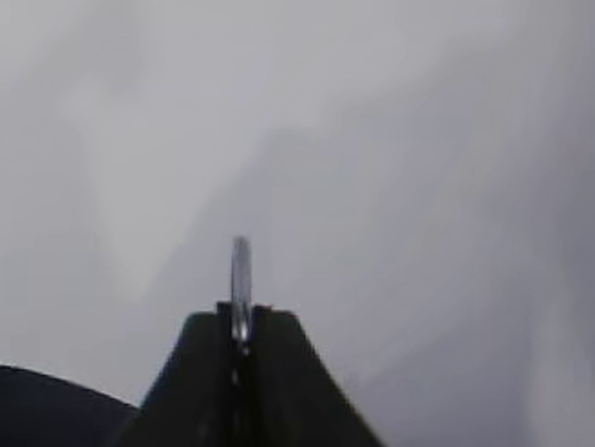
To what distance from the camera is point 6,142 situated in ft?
1.648

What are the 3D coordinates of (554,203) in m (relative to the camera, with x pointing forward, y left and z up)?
(0.365, -0.103, 0.008)

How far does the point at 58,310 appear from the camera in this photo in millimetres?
430

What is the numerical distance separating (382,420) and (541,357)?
0.064m

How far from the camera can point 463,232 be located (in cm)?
37.2

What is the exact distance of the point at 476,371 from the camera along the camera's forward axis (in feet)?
1.124

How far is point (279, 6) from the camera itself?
1.565 feet

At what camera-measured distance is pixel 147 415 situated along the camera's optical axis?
3.52 inches

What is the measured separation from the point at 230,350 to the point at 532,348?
256 mm

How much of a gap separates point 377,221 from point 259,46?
13.4 cm

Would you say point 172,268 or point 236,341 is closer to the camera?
point 236,341

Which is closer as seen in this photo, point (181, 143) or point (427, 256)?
point (427, 256)

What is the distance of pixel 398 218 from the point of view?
0.387 metres

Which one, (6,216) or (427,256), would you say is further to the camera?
(6,216)

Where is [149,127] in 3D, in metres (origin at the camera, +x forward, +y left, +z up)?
(0.468, 0.079, 0.051)

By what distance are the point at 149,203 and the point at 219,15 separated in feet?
0.398

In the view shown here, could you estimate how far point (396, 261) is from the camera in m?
0.377

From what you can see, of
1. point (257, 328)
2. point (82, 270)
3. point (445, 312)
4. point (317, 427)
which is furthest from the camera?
point (82, 270)

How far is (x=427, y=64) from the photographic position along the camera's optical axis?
42.2 centimetres

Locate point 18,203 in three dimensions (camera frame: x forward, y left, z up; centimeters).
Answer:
(47.5, 15.1, 1.1)

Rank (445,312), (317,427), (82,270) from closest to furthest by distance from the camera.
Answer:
(317,427)
(445,312)
(82,270)

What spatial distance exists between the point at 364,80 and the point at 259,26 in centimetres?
7.8

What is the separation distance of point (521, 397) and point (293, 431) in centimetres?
26.2
